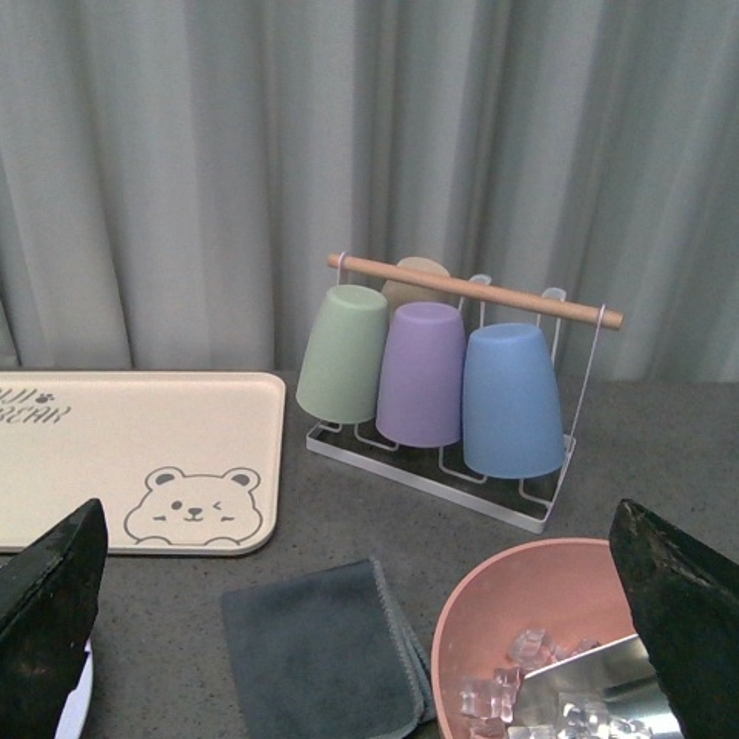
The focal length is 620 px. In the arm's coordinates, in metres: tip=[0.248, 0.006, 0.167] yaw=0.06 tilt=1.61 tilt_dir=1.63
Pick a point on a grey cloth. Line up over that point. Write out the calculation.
Grey cloth: at (319, 645)
Where the gripper would land: below the picture
Error right in the picture: about -0.001 m
Error up in the picture: about 0.196 m
Picture right, in the arm's axes = (cos(yaw), sin(yaw)) = (cos(0.06), sin(0.06)) = (0.998, 0.060)
Picture up, in the arm's axes = (-sin(yaw), cos(yaw)) = (-0.060, 0.998)
Move = error right * picture right + error up * picture up = -0.001 * (0.998, 0.060) + 0.196 * (-0.060, 0.998) = (-0.013, 0.196) m
New position = tip + move = (0.248, 0.006) + (-0.013, 0.196) = (0.235, 0.202) m
Length of the move = sqrt((-0.013)^2 + 0.196^2) = 0.196 m
Lined up before moving (within 0.02 m)? 0.196 >= 0.02, so no
